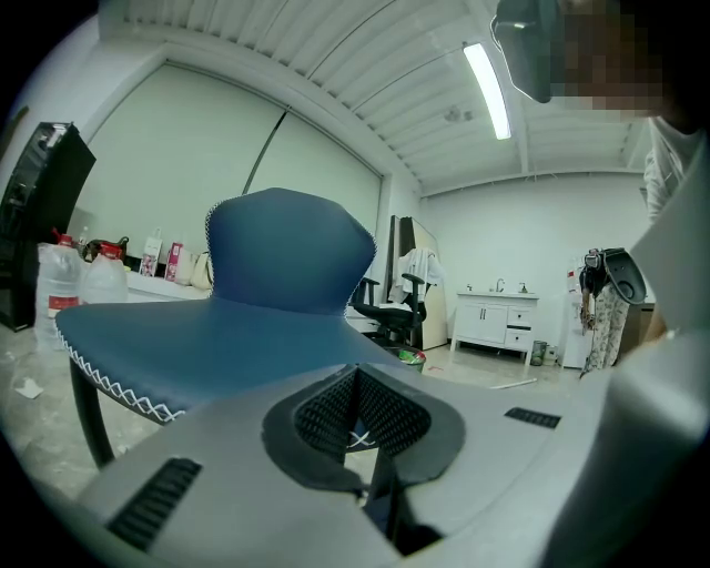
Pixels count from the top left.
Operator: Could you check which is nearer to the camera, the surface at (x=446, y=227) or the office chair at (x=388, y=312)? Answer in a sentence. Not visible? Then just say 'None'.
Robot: The closer one is the office chair at (x=388, y=312).
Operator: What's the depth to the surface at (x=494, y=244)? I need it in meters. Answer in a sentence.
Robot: I'd say 2.08 metres.
